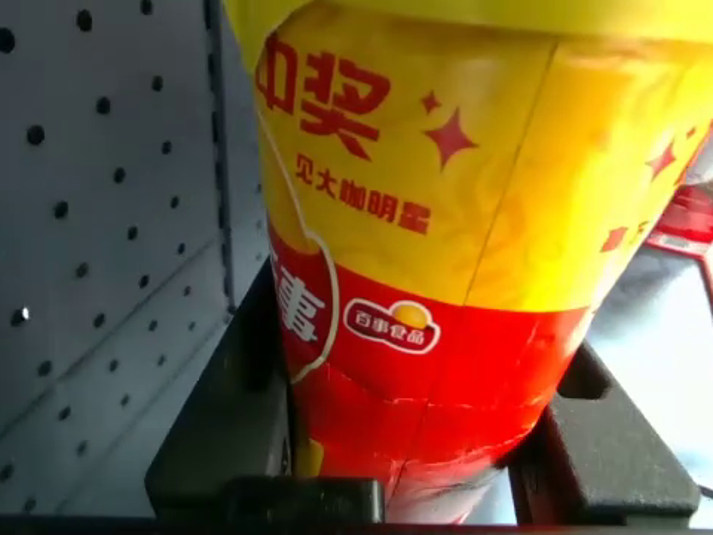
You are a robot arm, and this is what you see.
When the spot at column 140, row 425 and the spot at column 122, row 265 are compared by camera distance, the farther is the spot at column 140, row 425.
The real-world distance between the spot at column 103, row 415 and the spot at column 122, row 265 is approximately 65 millimetres.
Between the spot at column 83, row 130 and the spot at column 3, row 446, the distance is 105 millimetres.
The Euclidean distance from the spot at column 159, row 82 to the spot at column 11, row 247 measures 76 millimetres.
